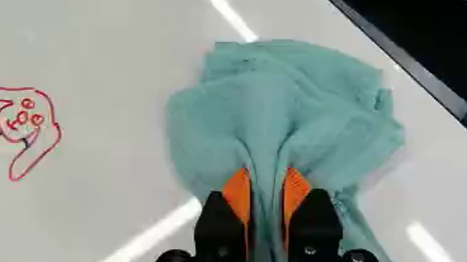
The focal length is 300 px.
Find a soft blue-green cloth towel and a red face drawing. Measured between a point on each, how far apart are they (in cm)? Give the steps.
Soft blue-green cloth towel: at (274, 105), depth ≈ 19.3 cm
Red face drawing: at (24, 118), depth ≈ 24.0 cm
Gap across the image ≈ 19.7 cm
Depth gap = 24.0 − 19.3 = 4.7 cm
Total distance = √(gap across the image² + depth gap²) = √(19.7² + 4.7²) = 20.3 cm
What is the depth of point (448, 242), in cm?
19.6
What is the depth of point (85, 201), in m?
0.21
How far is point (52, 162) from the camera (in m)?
0.23
